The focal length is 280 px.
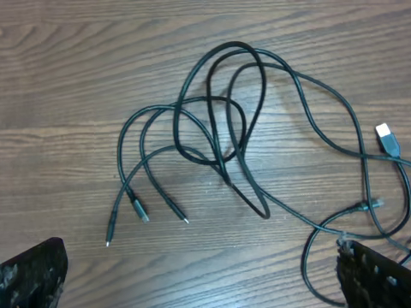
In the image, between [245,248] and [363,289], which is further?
[245,248]

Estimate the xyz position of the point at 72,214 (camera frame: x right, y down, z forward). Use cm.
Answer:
(-15.6, 7.1, 32.4)

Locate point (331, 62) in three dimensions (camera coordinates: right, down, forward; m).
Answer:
(0.158, -0.115, 0.346)

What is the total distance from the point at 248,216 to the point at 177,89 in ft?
0.575

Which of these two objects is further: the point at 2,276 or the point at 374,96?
the point at 374,96

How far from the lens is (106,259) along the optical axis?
1.061ft

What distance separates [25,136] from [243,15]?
30.1 centimetres

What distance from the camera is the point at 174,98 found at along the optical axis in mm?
335

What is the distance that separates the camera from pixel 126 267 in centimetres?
32.4

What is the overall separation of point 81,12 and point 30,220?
0.838 ft

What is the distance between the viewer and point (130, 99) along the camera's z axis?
333 mm

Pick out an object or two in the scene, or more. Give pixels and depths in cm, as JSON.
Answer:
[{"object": "silver USB plug", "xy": [387, 139], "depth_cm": 33.4}]

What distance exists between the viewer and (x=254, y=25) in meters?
0.344

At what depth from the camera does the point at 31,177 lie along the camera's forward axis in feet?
1.061

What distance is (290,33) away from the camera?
13.60 inches

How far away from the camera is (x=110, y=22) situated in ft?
1.102

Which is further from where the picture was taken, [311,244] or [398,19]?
[398,19]

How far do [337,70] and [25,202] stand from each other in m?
0.407
